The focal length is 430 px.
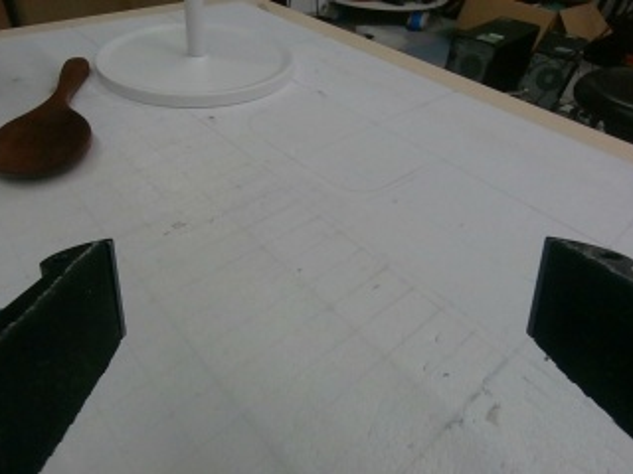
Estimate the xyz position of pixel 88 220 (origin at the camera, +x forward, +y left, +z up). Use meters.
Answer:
(0.261, 0.145, 0.011)

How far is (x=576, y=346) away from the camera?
0.088 m

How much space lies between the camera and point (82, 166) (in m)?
0.302

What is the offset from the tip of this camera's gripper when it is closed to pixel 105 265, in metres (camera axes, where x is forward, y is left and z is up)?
(-0.027, 0.043, 0.000)

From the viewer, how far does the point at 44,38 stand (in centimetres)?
47.4

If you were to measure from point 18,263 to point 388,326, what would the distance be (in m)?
0.208

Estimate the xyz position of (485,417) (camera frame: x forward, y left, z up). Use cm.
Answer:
(19.6, -7.4, -8.0)

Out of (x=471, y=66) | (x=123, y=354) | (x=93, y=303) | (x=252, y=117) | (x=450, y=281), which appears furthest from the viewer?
(x=471, y=66)

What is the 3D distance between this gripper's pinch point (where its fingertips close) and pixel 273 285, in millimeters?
129

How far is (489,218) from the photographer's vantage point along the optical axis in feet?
0.998

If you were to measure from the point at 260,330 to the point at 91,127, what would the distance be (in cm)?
24.7

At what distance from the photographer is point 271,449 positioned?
0.174 meters

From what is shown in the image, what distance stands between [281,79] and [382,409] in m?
0.339

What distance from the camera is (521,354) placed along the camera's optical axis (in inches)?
8.78

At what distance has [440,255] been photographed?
0.270 metres

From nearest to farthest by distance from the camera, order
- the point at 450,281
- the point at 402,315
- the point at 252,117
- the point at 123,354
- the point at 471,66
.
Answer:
the point at 123,354 → the point at 402,315 → the point at 450,281 → the point at 252,117 → the point at 471,66

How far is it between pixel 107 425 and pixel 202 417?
0.129ft

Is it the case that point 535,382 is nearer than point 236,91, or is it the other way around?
point 535,382

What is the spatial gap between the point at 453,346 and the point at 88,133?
29.3 centimetres

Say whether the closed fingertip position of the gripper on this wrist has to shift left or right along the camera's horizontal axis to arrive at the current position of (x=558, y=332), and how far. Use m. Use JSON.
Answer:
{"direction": "right", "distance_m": 0.050}

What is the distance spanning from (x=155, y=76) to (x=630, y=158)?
429 mm

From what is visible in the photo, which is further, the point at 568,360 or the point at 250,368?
the point at 250,368

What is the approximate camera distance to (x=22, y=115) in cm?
32.3

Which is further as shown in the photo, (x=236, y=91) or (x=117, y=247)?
(x=236, y=91)

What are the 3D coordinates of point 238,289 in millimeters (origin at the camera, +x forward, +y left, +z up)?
(233, 43, -29)

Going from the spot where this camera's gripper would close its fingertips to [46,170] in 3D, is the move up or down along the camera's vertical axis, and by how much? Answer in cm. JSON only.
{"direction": "up", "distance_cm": 5.3}

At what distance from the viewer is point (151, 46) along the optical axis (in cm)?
45.9
